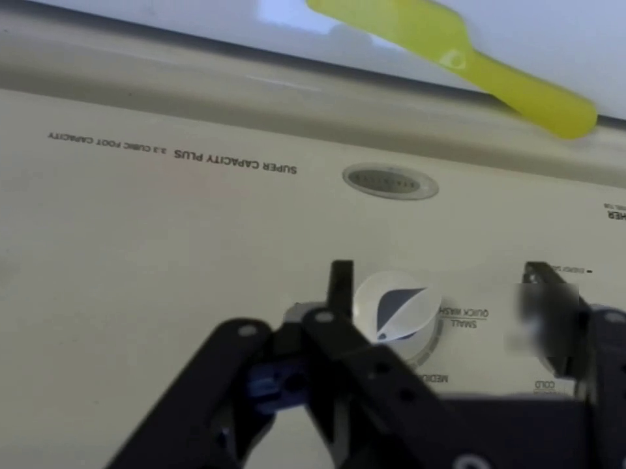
- Compute the depth of the point at column 316, row 255 in camera coordinates. (Unit: millimetres)
= 209
- Camera-to-point at column 377, row 130 range? (Unit: millimetres)
= 255
- Let me know the depth of the point at column 553, row 37. (Unit: millimetres)
= 224
- How far does the camera sit from the point at column 229, row 132? (Unit: millimetres)
= 219
- From this vantage point, how far off is the point at column 486, row 376? (Unit: millimetres)
= 216
- Which is the more faraway one, the point at column 113, row 447 or the point at column 509, row 20?
= point at column 509, row 20
- How far is it from the point at column 316, row 255 over to the point at column 377, row 130? (Unit: millimetres)
= 86
